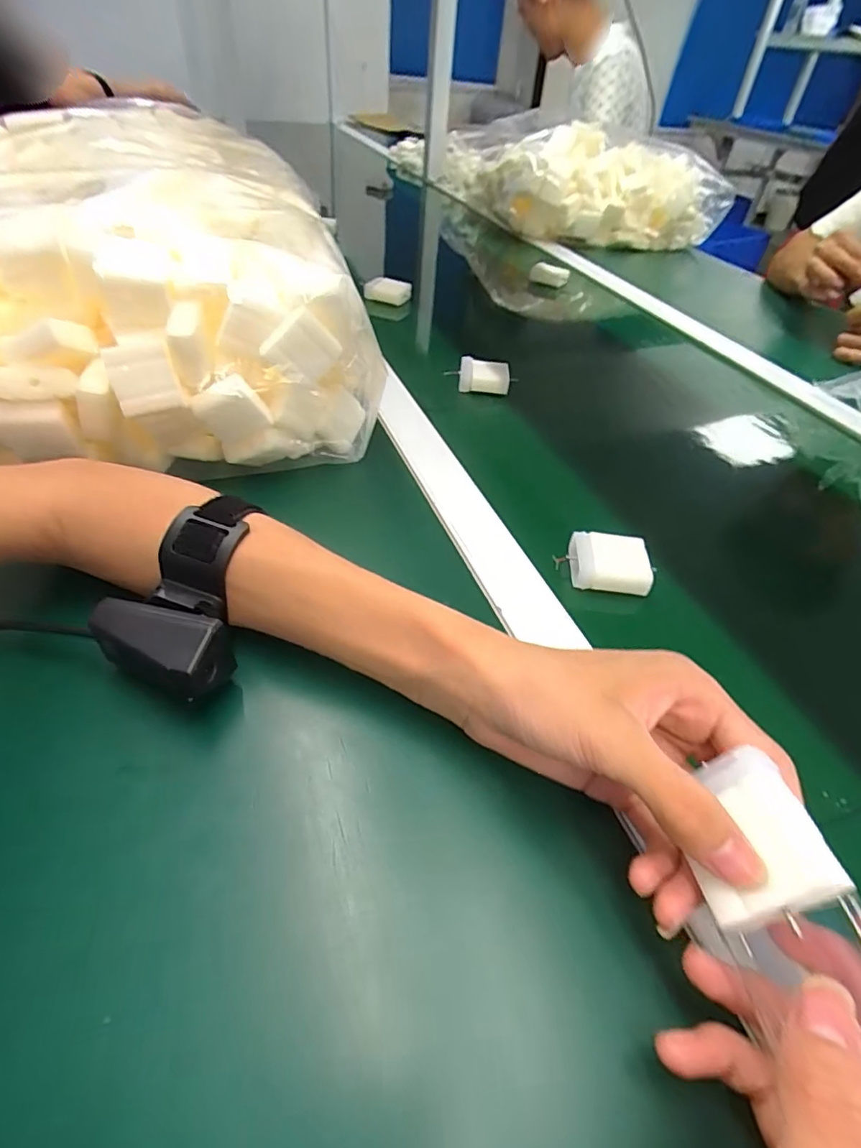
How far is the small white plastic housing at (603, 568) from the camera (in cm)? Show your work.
Opposite edges: (564, 558), (652, 568)
True size ≈ 5.8 cm
Apparent size = √((652 - 564)² + (568 - 558)²) = 89 px
Focal length ≈ 550 px
Depth = focal length × true size / apparent size = 550 × 5.8 / 89 = 35.8 cm
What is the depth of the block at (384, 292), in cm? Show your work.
Opposite edges: (363, 285), (411, 297)
True size ≈ 6.4 cm
Apparent size = √((411 - 363)² + (297 - 285)²) = 49 px
Depth = focal length × true size / apparent size = 550 × 6.4 / 49 = 71.8 cm
